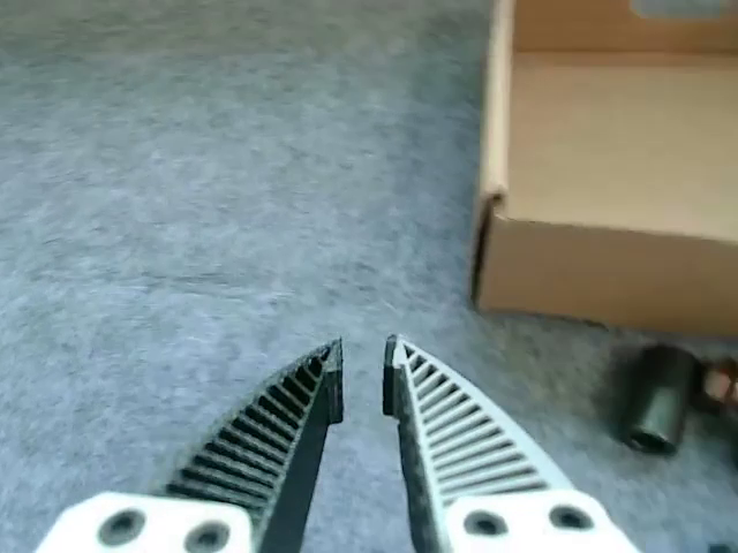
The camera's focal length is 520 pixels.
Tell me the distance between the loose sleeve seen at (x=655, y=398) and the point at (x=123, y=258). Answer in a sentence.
I get 20.4 centimeters.

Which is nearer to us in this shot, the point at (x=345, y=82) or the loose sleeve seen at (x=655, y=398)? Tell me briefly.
The loose sleeve seen at (x=655, y=398), I think.

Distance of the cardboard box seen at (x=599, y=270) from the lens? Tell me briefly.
Looks like 16.3 centimeters.

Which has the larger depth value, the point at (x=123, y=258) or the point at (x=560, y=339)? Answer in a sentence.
The point at (x=123, y=258) is further.

